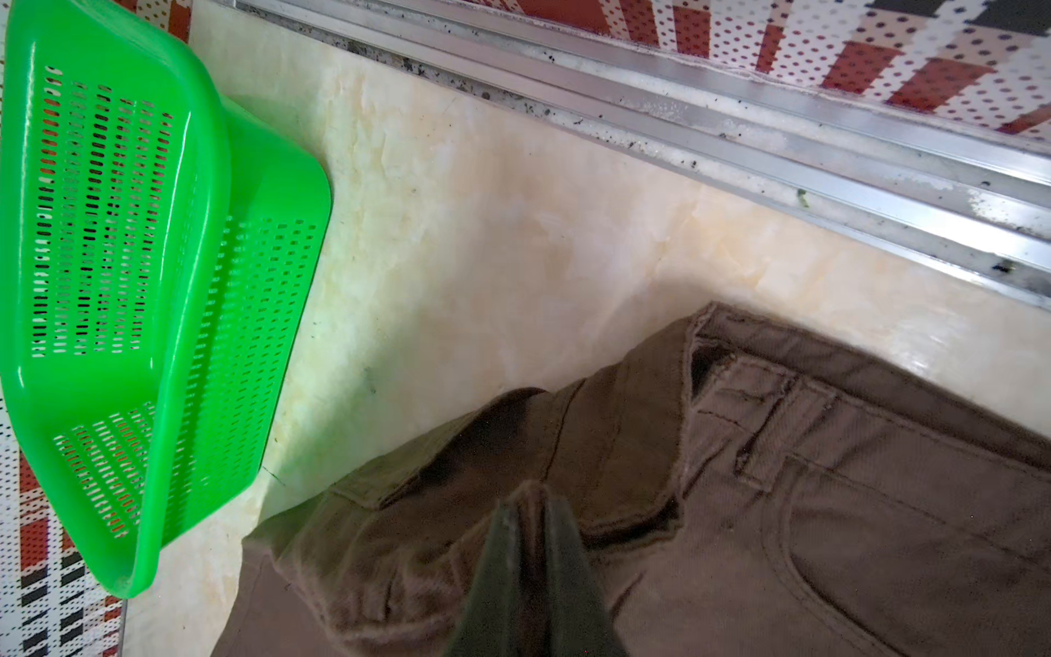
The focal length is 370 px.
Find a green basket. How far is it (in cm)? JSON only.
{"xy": [166, 208], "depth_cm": 36.0}
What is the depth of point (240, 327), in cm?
25.1
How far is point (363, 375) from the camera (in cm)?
28.5
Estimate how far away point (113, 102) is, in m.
0.304
